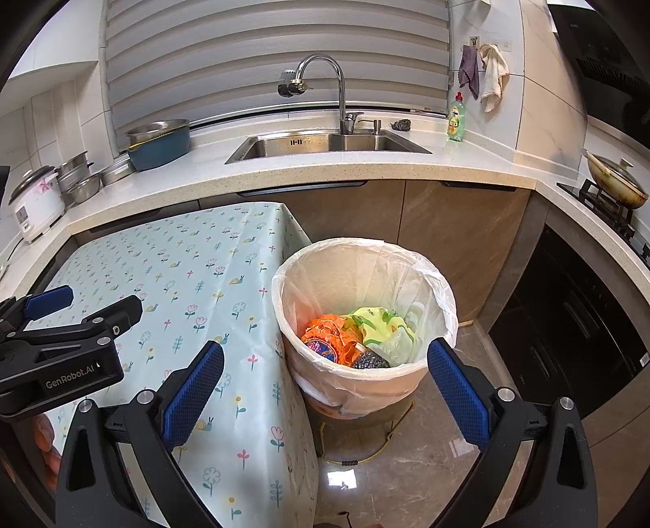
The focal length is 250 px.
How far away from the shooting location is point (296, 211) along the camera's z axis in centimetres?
59.0

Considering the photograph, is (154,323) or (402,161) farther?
(402,161)

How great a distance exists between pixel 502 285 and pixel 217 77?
58.27 inches

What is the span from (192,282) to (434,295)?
355 mm

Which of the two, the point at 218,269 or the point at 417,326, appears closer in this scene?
the point at 218,269

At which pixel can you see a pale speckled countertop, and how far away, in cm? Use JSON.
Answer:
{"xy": [309, 171], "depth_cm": 51.3}

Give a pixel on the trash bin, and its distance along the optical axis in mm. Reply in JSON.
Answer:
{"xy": [366, 358], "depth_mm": 332}

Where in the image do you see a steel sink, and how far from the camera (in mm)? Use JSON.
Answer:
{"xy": [325, 144], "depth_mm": 921}

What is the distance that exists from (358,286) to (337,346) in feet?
0.438

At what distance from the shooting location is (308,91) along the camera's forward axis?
0.873 metres

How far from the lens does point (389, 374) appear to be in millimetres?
234

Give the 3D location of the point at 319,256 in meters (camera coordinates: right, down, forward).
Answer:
(-0.011, -0.026, 0.406)

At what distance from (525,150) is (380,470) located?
1.272 metres

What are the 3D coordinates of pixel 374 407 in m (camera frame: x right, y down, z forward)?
(0.065, 0.184, 0.306)

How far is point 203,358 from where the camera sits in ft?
0.299

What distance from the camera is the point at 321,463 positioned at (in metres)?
0.699

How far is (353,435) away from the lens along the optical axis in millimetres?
774

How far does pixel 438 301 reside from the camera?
329 millimetres

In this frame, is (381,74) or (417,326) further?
(381,74)

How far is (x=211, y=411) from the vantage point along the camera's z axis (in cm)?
19.0
